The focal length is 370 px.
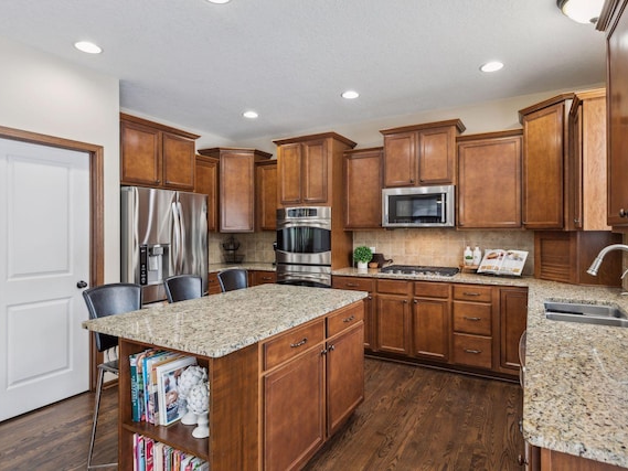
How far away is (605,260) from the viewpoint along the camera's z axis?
288 centimetres

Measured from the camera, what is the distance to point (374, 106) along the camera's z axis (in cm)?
402

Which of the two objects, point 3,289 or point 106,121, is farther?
point 106,121

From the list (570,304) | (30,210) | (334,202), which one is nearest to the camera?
(570,304)

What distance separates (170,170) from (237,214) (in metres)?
1.21

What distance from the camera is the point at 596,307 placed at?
232 cm

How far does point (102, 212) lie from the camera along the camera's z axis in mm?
3188

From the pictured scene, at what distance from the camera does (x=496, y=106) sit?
3.82 metres

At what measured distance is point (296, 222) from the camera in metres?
4.33

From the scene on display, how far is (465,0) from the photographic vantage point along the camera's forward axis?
7.04 ft

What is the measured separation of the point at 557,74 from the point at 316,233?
2.71 meters

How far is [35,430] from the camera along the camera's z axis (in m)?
2.55

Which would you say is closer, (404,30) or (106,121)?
(404,30)

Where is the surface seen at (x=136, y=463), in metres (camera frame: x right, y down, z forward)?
(-0.82, 1.05, 1.73)

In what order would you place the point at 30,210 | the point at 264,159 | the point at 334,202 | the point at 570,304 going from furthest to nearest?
the point at 264,159 > the point at 334,202 > the point at 30,210 > the point at 570,304

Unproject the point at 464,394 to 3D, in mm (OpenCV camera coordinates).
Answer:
(1244, 1316, 3022)

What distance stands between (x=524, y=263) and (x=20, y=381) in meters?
4.36

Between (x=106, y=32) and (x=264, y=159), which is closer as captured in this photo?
(x=106, y=32)

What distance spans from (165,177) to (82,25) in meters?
1.57

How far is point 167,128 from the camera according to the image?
3799 mm

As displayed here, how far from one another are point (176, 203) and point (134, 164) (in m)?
0.51

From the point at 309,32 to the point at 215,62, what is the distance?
34.4 inches

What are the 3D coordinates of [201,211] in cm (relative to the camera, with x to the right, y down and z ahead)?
(-120, -26, 398)
